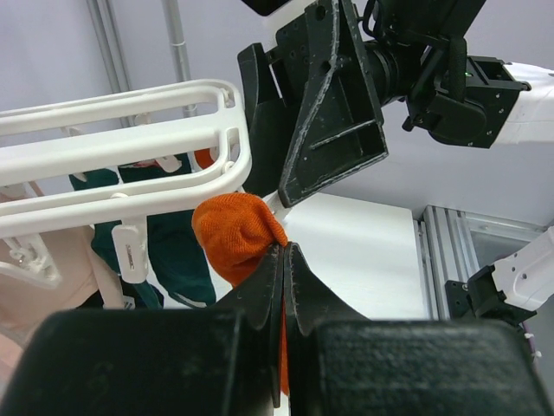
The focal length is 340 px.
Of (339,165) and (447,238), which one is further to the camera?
(447,238)

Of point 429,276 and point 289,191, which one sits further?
point 429,276

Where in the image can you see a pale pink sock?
(80, 260)

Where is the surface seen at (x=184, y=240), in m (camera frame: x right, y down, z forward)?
(-0.100, 0.033, 0.349)

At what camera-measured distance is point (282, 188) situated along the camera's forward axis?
0.180m

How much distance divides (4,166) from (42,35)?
46.6 centimetres

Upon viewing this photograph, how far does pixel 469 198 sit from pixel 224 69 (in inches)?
24.26

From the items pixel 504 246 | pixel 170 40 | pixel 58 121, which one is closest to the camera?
pixel 58 121

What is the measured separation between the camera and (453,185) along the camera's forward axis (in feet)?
2.497

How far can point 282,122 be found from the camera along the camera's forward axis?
0.811 feet

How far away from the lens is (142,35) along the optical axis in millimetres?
657

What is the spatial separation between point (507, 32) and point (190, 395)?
0.713 meters

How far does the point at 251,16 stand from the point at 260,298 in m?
0.632

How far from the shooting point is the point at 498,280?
497 mm

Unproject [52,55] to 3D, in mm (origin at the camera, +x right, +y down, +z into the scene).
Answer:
(-378, -253, 551)

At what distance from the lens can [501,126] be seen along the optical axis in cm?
28.6

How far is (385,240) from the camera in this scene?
0.733 metres

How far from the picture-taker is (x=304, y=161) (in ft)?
0.619
